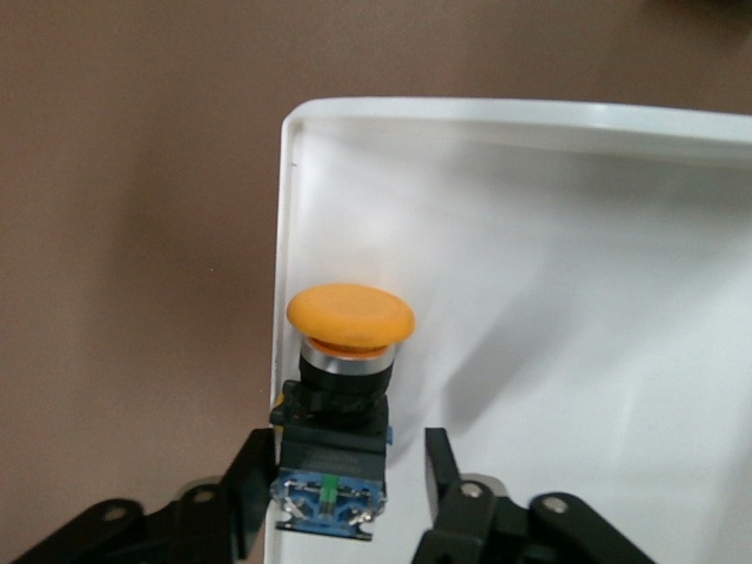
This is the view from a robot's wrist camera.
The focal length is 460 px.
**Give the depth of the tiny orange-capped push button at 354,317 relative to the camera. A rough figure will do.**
About 13 centimetres

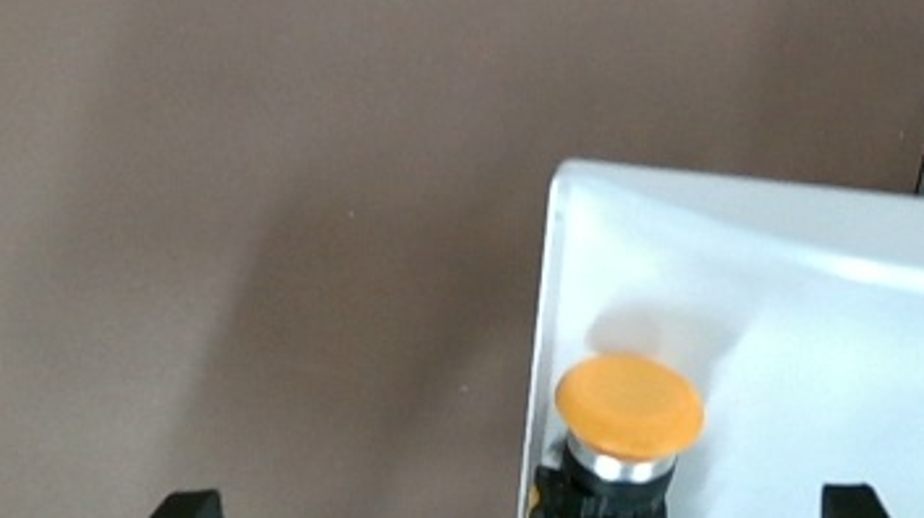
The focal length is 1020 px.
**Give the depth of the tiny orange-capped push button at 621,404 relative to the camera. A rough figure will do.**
About 26 centimetres

